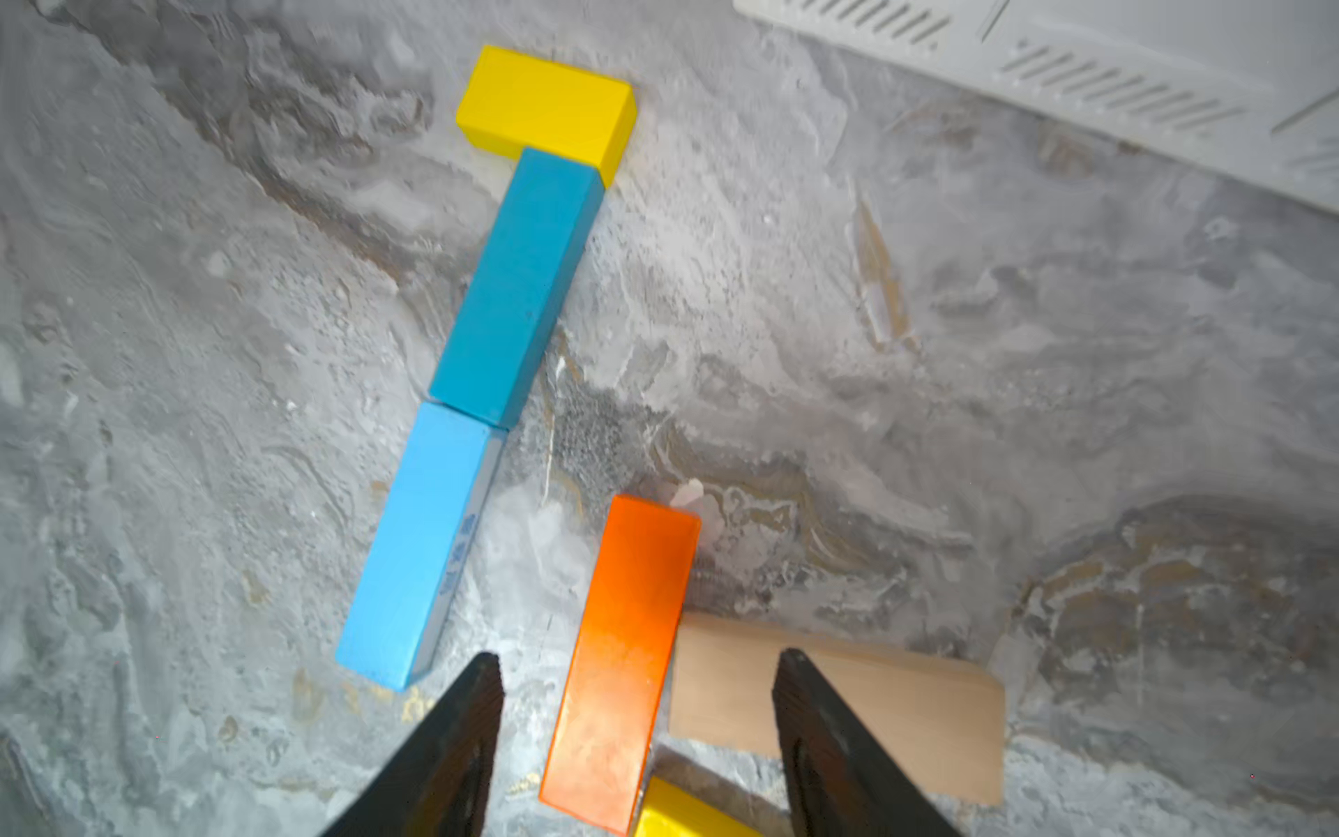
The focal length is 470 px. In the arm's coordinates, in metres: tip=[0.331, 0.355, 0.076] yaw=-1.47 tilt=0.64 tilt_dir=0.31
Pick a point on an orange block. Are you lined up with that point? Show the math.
Orange block: pixel (639, 585)
Spot straight below the gripper: (669, 622)
Offset right in the image ~ -0.009 m
Offset up in the image ~ 0.009 m
Image right, in the arm's axes = (cos(yaw), sin(yaw)) = (cos(-1.47), sin(-1.47)) = (0.101, -0.995)
Image up, in the arm's axes = (-sin(yaw), cos(yaw)) = (0.995, 0.101)
Move = offset right * image right + offset up * image up = -0.009 * (0.101, -0.995) + 0.009 * (0.995, 0.101) = (0.008, 0.010) m
Target = tip + move = (0.331, 0.355) + (0.008, 0.010) = (0.339, 0.365) m
Length of the move = sqrt(0.008**2 + 0.010**2) = 0.013 m
Lined up (within 0.02 m)? 0.013 < 0.02, so yes
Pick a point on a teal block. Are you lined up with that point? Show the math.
Teal block: pixel (555, 193)
Spot straight below the gripper: (669, 622)
Offset right in the image ~ -0.040 m
Offset up in the image ~ 0.132 m
Image right, in the arm's axes = (cos(yaw), sin(yaw)) = (cos(-1.47), sin(-1.47)) = (0.101, -0.995)
Image up, in the arm's axes = (-sin(yaw), cos(yaw)) = (0.995, 0.101)
Move = offset right * image right + offset up * image up = -0.040 * (0.101, -0.995) + 0.132 * (0.995, 0.101) = (0.127, 0.053) m
Target = tip + move = (0.331, 0.355) + (0.127, 0.053) = (0.458, 0.408) m
Length of the move = sqrt(0.127**2 + 0.053**2) = 0.138 m
Lined up (within 0.02 m)? 0.138 >= 0.02, so no
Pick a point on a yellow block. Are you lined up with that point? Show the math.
Yellow block: pixel (546, 106)
Spot straight below the gripper: (669, 622)
Offset right in the image ~ -0.045 m
Offset up in the image ~ 0.165 m
Image right, in the arm's axes = (cos(yaw), sin(yaw)) = (cos(-1.47), sin(-1.47)) = (0.101, -0.995)
Image up, in the arm's axes = (-sin(yaw), cos(yaw)) = (0.995, 0.101)
Move = offset right * image right + offset up * image up = -0.045 * (0.101, -0.995) + 0.165 * (0.995, 0.101) = (0.160, 0.061) m
Target = tip + move = (0.331, 0.355) + (0.160, 0.061) = (0.491, 0.416) m
Length of the move = sqrt(0.160**2 + 0.061**2) = 0.171 m
Lined up (within 0.02 m)? 0.171 >= 0.02, so no
